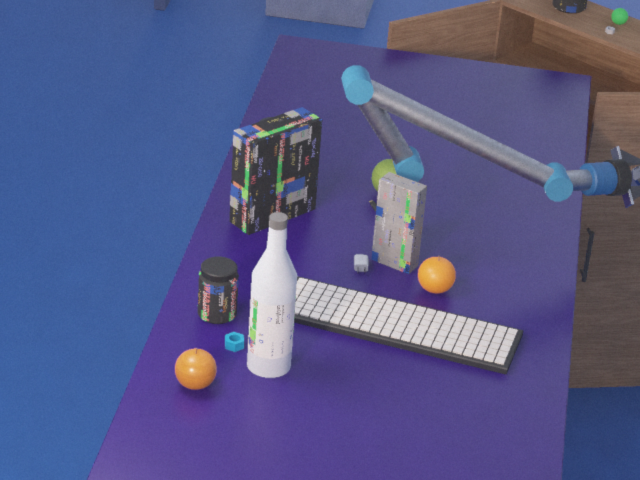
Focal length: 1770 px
depth at the bottle at pixel (272, 305) ... 10 feet
the keyboard at pixel (406, 325) depth ... 10 feet
which farther the jar at pixel (218, 290) vs the spot at pixel (504, 59) ... the spot at pixel (504, 59)
line length the keyboard at pixel (406, 325) to the spot at pixel (227, 281) ... 1 foot
